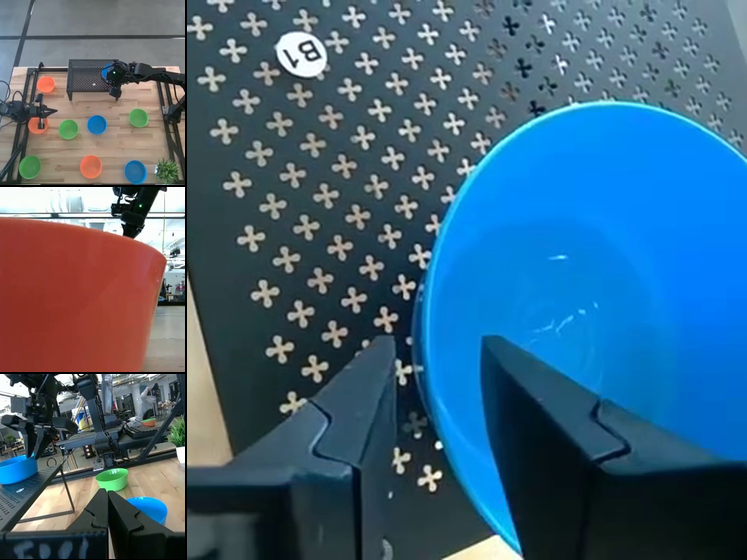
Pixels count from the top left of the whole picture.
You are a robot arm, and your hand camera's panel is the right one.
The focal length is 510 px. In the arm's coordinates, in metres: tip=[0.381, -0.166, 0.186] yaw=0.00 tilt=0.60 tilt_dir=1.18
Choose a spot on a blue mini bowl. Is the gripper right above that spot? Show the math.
Blue mini bowl: pixel (637, 313)
Where the gripper would land: (405, 369)
Offset right in the picture: about 0.078 m
Offset up in the picture: about 0.018 m
Picture right, in the arm's axes = (cos(yaw), sin(yaw)) = (cos(0.00), sin(0.00)) = (1.000, 0.000)
Picture up, in the arm's axes = (-sin(yaw), cos(yaw)) = (0.000, 1.000)
Move = offset right * picture right + offset up * picture up = 0.078 * (1.000, 0.000) + 0.018 * (0.000, 1.000) = (0.078, 0.018) m
New position = tip + move = (0.381, -0.166) + (0.078, 0.018) = (0.459, -0.148) m
Length of the move = sqrt(0.078^2 + 0.018^2) = 0.080 m
Lined up (within 0.02 m)? 0.080 >= 0.02, so no
